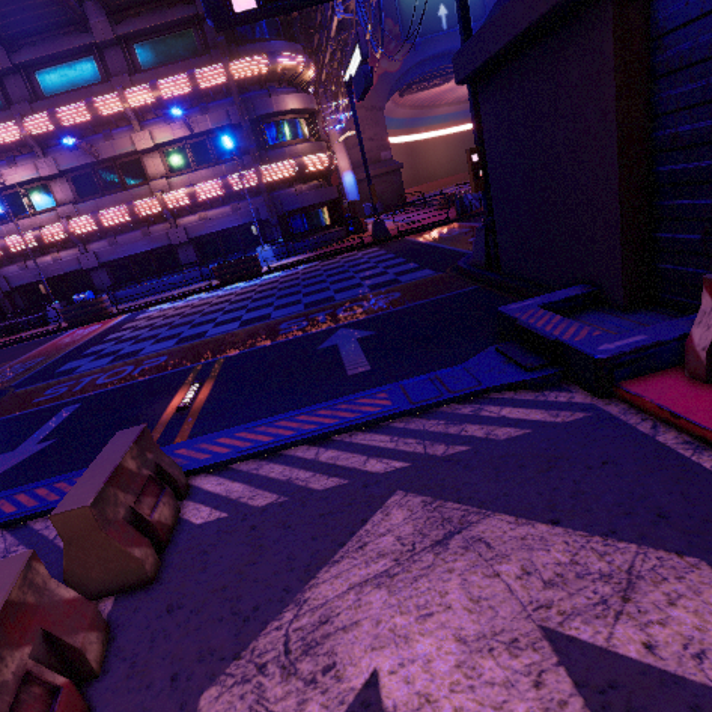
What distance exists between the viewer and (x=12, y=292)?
26.7 m

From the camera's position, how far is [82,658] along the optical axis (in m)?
2.81

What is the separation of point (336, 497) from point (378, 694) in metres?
1.91

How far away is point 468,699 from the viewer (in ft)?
7.32

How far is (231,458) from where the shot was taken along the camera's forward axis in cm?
526

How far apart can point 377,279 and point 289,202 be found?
14.4m

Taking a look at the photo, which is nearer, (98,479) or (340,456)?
(98,479)

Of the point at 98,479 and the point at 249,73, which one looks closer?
the point at 98,479

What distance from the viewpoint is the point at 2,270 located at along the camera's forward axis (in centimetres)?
2596

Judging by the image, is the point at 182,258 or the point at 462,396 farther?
the point at 182,258

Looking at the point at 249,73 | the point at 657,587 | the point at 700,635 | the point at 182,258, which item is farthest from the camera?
the point at 182,258

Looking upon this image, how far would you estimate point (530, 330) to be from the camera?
578 centimetres

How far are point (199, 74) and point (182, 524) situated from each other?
998 inches

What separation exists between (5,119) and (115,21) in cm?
716

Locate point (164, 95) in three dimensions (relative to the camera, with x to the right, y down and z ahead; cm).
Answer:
(-924, -1238, 2426)

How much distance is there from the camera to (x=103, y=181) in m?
26.1

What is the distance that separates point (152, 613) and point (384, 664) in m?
1.83

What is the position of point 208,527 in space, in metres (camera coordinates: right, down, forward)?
(-1.34, 1.56, 4.20)

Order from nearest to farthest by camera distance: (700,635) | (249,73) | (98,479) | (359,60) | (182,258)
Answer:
(700,635), (98,479), (359,60), (249,73), (182,258)

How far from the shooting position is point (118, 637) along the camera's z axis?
10.4 feet

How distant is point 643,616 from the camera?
2444 millimetres

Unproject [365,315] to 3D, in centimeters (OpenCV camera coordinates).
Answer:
(18, -82, 1050)

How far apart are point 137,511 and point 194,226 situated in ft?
82.2
